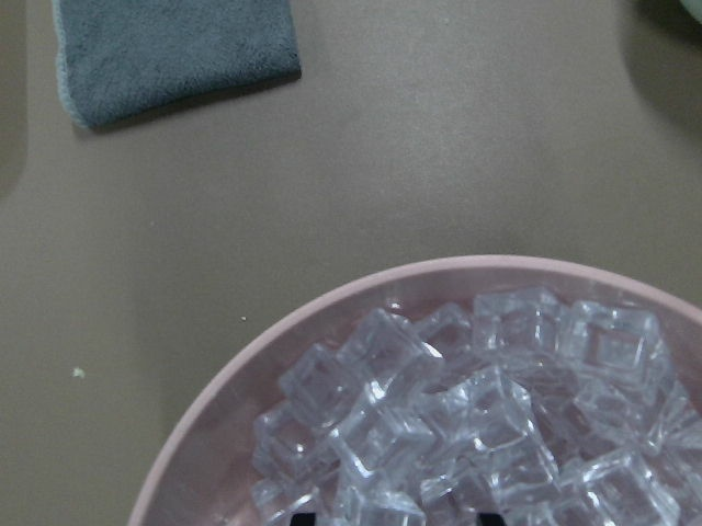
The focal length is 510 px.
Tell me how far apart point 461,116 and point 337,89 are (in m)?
0.065

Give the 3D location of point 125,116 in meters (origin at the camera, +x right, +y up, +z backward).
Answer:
(-0.119, 0.076, -0.265)

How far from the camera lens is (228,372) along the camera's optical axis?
0.138 meters

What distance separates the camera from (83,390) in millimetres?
244

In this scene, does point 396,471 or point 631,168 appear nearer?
point 396,471

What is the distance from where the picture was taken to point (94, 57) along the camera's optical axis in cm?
26.3

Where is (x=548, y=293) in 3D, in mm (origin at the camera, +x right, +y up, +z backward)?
(57, -9, -147)

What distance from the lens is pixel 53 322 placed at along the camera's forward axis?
252 millimetres

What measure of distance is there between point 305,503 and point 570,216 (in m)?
0.170

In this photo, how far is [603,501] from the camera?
157mm

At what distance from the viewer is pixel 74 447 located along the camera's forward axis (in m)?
0.239

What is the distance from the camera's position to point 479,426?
0.161 m

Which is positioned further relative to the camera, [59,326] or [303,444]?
[59,326]

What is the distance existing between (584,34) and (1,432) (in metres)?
0.347

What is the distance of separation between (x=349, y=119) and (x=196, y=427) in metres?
0.171

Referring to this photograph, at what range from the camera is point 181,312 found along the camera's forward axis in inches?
9.72

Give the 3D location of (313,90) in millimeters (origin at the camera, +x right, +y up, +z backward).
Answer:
(-20, 89, -262)

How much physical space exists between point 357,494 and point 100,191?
19.9 cm

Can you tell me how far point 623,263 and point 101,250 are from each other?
0.827ft

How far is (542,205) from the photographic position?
0.240 metres

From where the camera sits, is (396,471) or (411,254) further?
(411,254)
